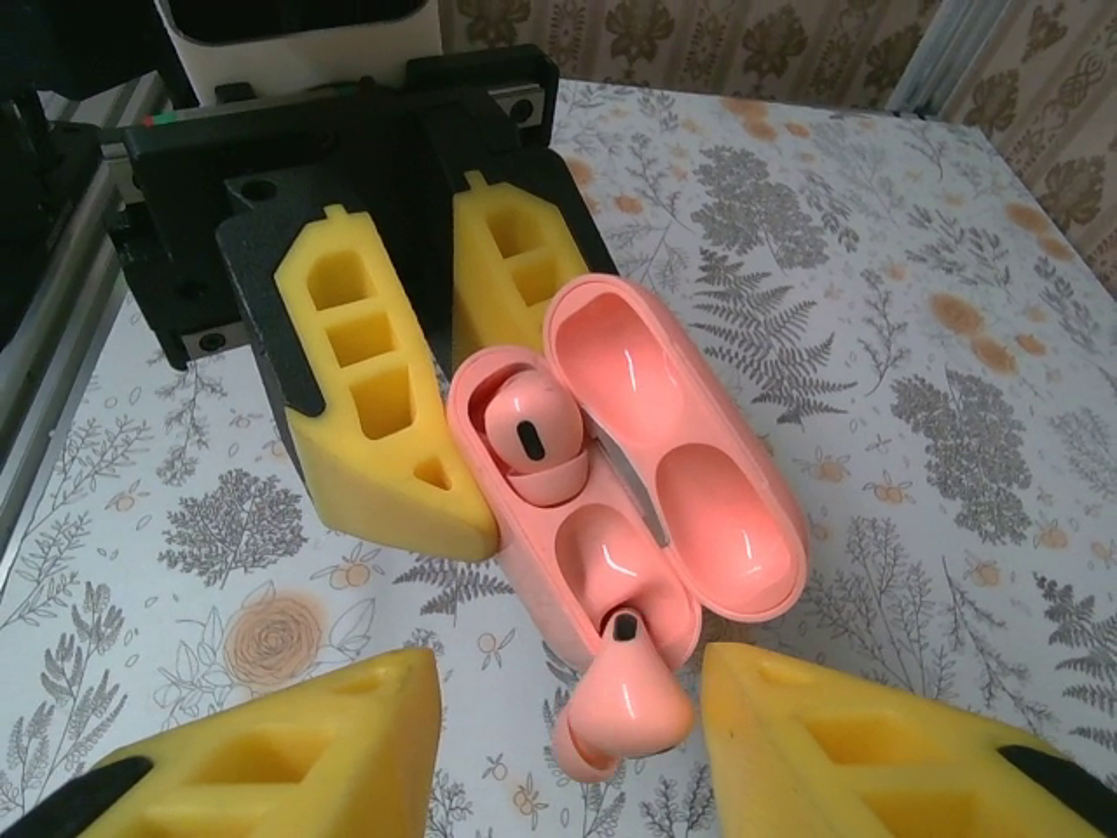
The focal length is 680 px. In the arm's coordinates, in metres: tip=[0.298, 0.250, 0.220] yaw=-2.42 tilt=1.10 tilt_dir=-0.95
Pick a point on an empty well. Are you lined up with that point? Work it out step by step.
Empty well: at (594, 550)
Going straight down, the gripper lands at: (570, 681)
Error right in the picture ≈ 0.004 m
Error up in the picture ≈ 0.019 m
Picture right, in the arm's axes = (cos(yaw), sin(yaw)) = (cos(-2.42), sin(-2.42)) = (-0.751, -0.661)
Picture up, in the arm's axes = (-sin(yaw), cos(yaw)) = (0.661, -0.751)
Move = error right × picture right + error up × picture up = 0.004 × (-0.751, -0.661) + 0.019 × (0.661, -0.751) = (0.010, -0.017) m
New position = tip + move = (0.298, 0.250) + (0.010, -0.017) = (0.308, 0.233) m
Distance to move = √(0.010² + (-0.017)²) = 0.01972 m
Lined up (within 0.02 m)? 0.01972 < 0.02, so yes
